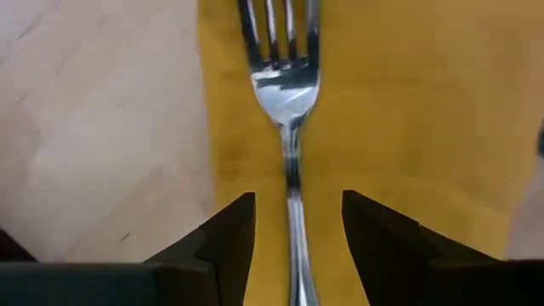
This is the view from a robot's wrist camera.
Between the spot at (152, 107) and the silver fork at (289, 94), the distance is six centimetres.
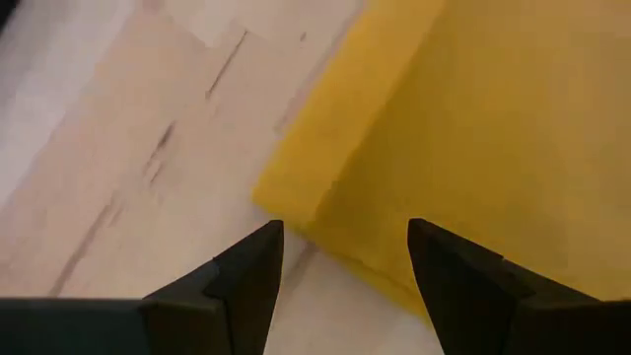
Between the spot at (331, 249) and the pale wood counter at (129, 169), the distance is ten centimetres.
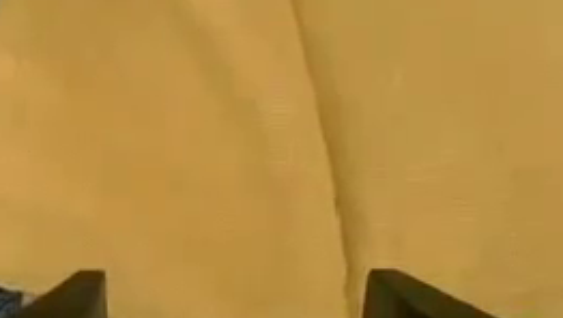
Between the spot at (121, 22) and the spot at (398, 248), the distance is nine centimetres.
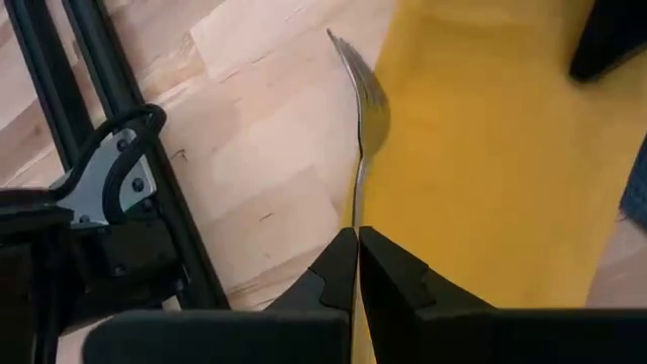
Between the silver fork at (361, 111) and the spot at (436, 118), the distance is four centimetres.
